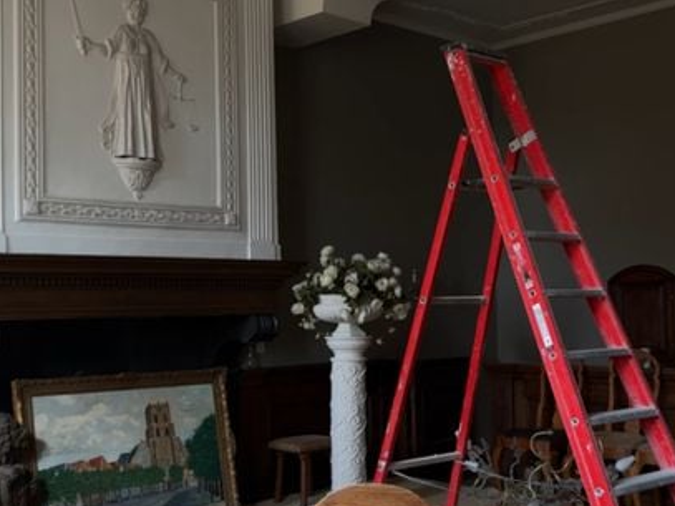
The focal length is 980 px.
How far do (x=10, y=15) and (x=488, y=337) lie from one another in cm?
482

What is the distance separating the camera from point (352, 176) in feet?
24.3

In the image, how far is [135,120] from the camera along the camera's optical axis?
544 centimetres

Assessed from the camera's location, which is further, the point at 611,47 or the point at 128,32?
the point at 611,47

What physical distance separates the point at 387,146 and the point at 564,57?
1764 mm

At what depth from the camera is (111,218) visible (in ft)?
17.6

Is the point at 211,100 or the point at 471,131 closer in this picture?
the point at 471,131

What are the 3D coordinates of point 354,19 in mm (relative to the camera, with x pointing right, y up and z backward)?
(111, 1534, -6481)

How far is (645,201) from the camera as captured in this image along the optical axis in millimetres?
7616

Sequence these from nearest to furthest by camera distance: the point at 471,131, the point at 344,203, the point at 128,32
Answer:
the point at 471,131
the point at 128,32
the point at 344,203

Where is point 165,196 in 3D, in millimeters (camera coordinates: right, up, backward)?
(-979, 320, -5621)

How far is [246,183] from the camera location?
604 centimetres

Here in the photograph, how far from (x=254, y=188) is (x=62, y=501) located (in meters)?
2.13

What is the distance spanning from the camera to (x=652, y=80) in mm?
7575

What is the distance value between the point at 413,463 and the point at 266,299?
74.3 inches

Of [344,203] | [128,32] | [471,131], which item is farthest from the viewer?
[344,203]

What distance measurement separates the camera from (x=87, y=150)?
5.32m

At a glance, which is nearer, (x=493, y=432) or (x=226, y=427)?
(x=226, y=427)

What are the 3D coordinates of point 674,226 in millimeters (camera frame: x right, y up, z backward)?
(2580, 204, -7449)

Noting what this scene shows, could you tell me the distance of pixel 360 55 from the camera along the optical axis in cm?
751

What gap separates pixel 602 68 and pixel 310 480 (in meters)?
4.02

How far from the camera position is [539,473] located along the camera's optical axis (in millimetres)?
6354

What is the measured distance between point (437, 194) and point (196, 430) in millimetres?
3118
